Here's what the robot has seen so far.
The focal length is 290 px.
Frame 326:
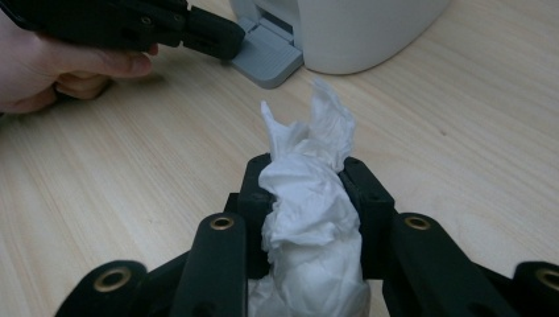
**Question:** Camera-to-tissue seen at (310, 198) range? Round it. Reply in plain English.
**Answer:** I'd estimate 8 cm.

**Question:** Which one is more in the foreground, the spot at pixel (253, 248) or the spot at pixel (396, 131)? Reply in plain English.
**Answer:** the spot at pixel (253, 248)

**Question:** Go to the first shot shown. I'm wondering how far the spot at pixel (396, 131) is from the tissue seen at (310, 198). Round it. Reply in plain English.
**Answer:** About 14 cm apart.

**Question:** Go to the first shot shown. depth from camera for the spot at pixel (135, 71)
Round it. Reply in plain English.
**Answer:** The spot at pixel (135, 71) sits about 20 cm away.

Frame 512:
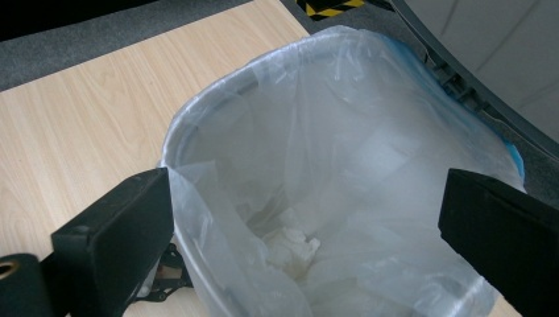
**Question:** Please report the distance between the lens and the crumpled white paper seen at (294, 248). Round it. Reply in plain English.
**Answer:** Maybe 36 cm.

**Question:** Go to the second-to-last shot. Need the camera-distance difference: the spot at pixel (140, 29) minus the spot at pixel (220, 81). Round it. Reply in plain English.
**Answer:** Looks like -6 cm.

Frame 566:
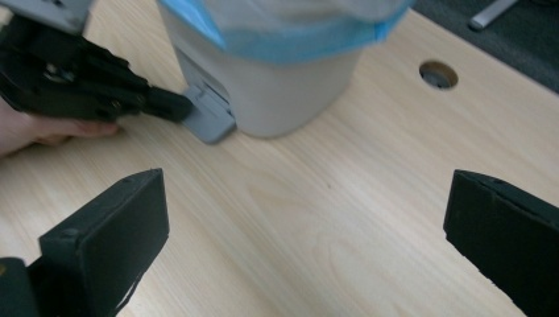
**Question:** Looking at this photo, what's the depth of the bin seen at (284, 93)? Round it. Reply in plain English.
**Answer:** Somewhere near 23 cm.

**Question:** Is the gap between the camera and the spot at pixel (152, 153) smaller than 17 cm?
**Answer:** No

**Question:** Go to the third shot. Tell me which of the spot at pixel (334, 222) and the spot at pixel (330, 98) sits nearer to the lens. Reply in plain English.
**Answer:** The nearer one is the spot at pixel (334, 222).

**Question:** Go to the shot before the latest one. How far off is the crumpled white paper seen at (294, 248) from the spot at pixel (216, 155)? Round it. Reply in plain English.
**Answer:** Straight line: 20 cm.

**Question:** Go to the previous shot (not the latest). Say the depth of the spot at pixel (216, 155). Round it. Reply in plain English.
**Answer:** The depth is 21 cm.

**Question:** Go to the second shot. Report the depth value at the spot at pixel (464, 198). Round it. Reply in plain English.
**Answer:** Roughly 8 cm from the viewpoint.

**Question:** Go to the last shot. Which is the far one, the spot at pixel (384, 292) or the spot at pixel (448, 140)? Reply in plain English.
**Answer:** The spot at pixel (448, 140).

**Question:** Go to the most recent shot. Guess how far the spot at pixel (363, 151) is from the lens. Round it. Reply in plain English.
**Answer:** Around 30 cm.

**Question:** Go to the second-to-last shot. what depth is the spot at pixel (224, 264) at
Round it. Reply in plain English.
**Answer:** Its depth is about 15 cm.

